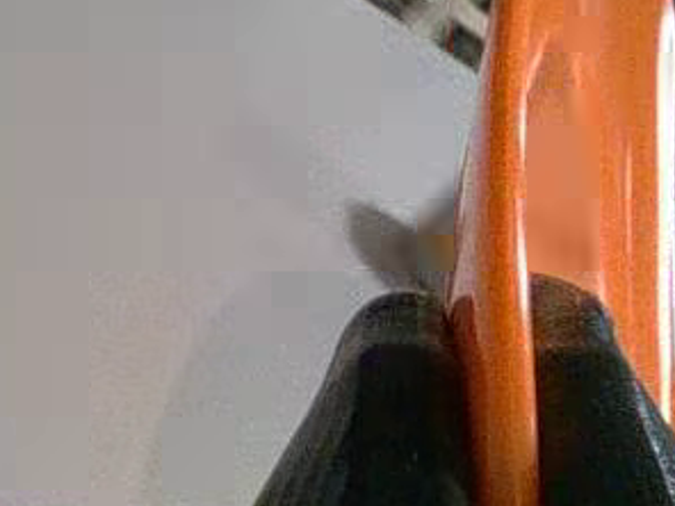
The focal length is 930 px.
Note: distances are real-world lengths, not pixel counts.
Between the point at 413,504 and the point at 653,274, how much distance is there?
0.491ft

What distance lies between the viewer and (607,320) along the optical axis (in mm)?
80

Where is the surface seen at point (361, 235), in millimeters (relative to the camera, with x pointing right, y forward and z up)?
(15, 542, 10)

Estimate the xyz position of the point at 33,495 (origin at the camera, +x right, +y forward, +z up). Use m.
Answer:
(-0.089, 0.277, -0.071)

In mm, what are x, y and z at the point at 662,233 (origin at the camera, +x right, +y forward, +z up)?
(72, 199, 4)

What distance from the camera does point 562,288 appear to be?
86 mm

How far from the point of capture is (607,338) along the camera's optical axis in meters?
0.075

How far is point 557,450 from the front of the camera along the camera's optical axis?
6.4cm

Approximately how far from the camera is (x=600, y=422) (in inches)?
2.56

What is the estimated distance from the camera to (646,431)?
0.065 metres

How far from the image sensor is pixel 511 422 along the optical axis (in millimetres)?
65

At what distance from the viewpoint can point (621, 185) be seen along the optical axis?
0.179 meters

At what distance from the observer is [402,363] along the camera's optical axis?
0.073m
